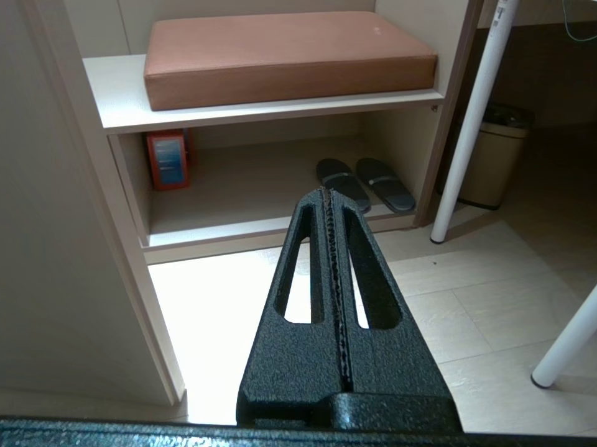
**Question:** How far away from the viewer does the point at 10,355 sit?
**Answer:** About 748 millimetres

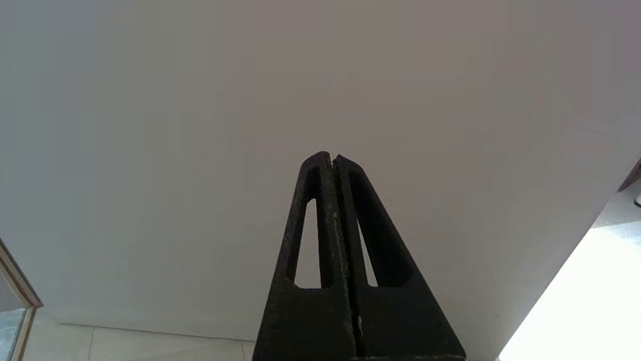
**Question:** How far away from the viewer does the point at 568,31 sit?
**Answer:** About 413 millimetres

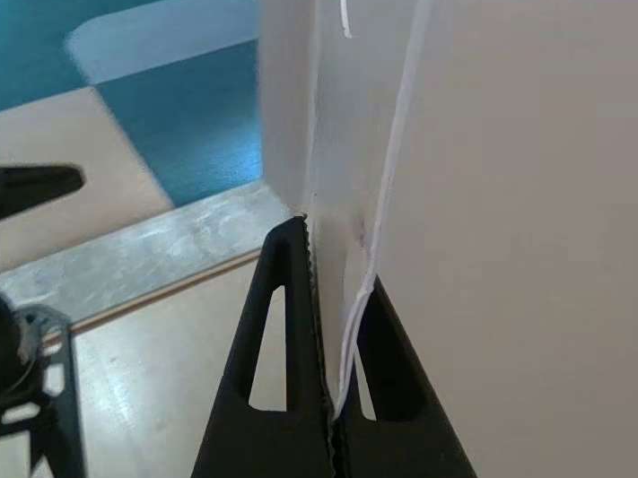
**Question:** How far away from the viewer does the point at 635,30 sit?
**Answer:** About 335 millimetres

